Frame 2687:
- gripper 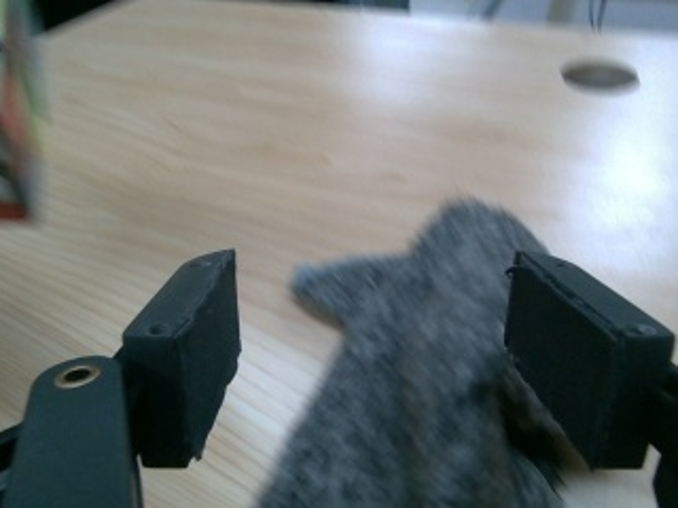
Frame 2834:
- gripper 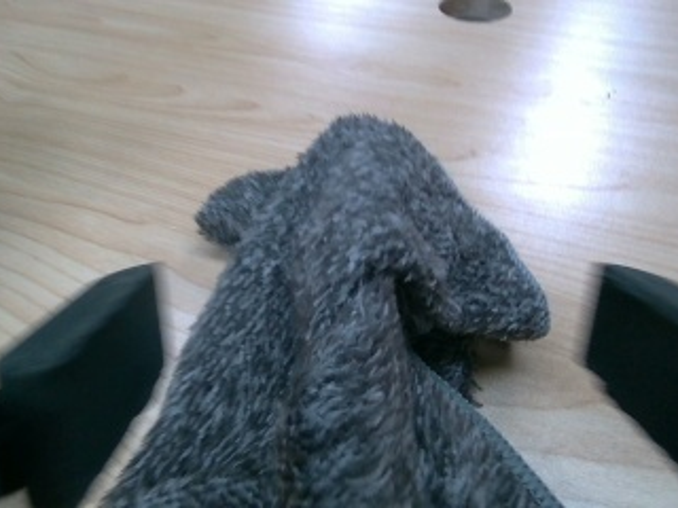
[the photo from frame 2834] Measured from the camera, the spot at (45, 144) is 233 mm away.
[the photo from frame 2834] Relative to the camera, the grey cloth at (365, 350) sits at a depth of 81 mm.
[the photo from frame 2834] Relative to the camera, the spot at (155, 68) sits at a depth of 280 mm.
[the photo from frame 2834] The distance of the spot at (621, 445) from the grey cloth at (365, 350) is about 98 mm.
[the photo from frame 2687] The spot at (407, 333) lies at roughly 181 mm from the camera.
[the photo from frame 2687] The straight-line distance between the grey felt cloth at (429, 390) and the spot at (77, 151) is 298 mm.
